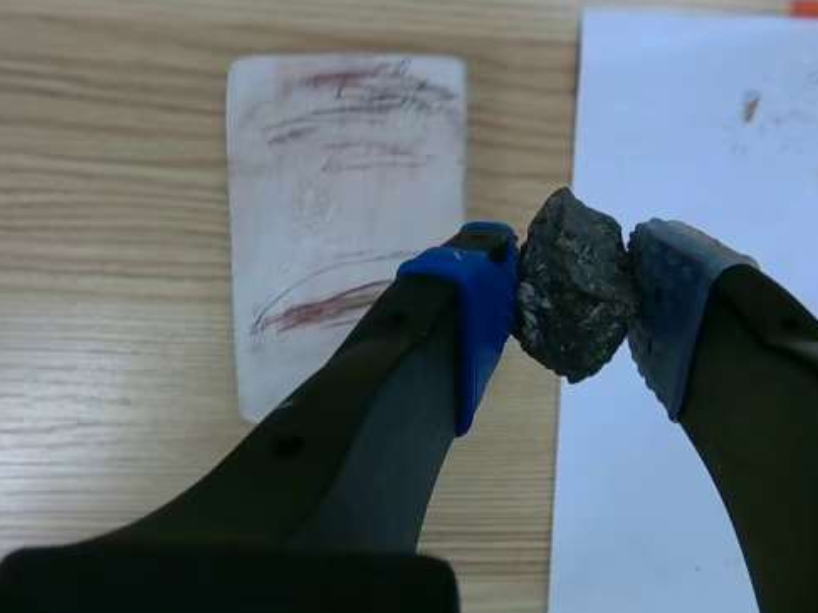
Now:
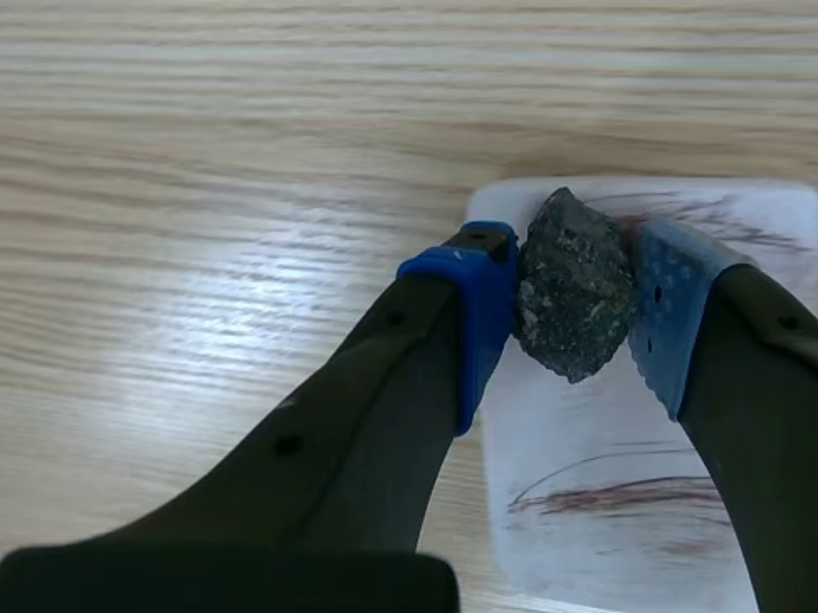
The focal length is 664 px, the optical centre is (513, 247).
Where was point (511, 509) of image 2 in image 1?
[252, 326]
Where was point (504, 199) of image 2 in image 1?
[254, 65]
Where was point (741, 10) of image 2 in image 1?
out of view
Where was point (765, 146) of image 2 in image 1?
[433, 46]
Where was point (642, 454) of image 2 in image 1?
[355, 261]
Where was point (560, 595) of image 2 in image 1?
hidden
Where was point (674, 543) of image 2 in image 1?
hidden
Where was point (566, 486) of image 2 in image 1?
[298, 297]
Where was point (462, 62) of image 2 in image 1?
out of view
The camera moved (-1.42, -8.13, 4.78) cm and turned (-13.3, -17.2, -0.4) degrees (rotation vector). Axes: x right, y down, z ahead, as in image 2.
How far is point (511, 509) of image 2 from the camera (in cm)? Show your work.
In image 1: (252, 326)
Lens distortion: small
Corrected for the turn = (252, 326) rotated by (13.3, 17.2, 0.4) degrees = (464, 169)
Parallax in y = 169 - 509 = -340 px
Pixels from centre = 169 - 247 = -78 px
Depth = (focal length * move down - pixels from centre * move ahead) / parallax = (664 * (-8.13) - (-78) * 4.78) / (-340) = (-5398.32 - (-372.84)) / (-340) = -5025.48 / (-340) = 14.8 cm
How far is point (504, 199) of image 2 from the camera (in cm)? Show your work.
In image 1: (254, 65)
Lens distortion: small
Corrected for the turn = (254, 65) rotated by (13.3, 17.2, 0.4) degrees = (454, -97)
Parallax in y = -97 - 199 = -296 px
Pixels from centre = -97 - 247 = -344 px
Depth = (focal length * move down - pixels from centre * move ahead) / parallax = (664 * (-8.13) - (-344) * 4.78) / (-296) = (-5398.32 - (-1644.32)) / (-296) = -3754 / (-296) = 12.7 cm
